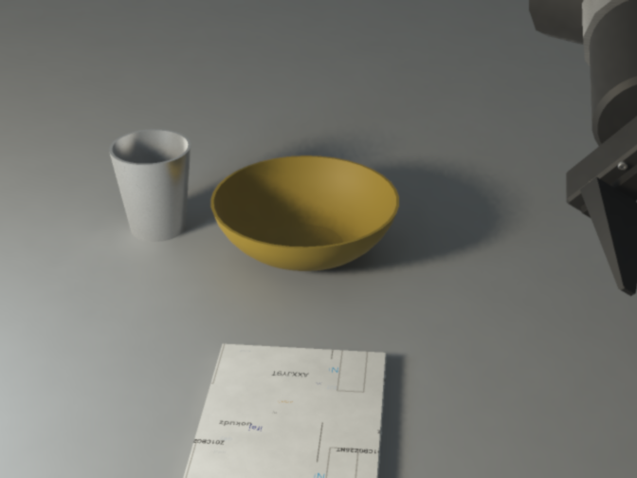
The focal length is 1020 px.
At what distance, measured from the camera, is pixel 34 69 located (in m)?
1.475

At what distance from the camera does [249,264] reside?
103.9cm

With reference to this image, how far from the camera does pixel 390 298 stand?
3.236 ft

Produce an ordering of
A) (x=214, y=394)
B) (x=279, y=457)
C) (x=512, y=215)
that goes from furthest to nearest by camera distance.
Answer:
1. (x=512, y=215)
2. (x=214, y=394)
3. (x=279, y=457)

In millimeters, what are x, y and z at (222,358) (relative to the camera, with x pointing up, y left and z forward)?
(-104, 84, 894)

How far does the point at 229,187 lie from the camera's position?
42.32 inches

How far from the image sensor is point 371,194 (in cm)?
108.7

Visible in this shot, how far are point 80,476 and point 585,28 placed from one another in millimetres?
493

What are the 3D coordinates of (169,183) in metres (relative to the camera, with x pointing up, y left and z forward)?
(0.056, 0.151, 1.036)

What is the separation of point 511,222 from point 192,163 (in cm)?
38.6

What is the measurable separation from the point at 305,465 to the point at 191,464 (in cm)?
8.7

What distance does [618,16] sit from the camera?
582 millimetres

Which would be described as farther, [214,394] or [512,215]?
[512,215]

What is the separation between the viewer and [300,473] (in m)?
0.774

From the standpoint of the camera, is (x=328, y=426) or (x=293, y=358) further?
(x=293, y=358)

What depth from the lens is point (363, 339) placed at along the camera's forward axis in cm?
93.1

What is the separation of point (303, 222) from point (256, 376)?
268 millimetres
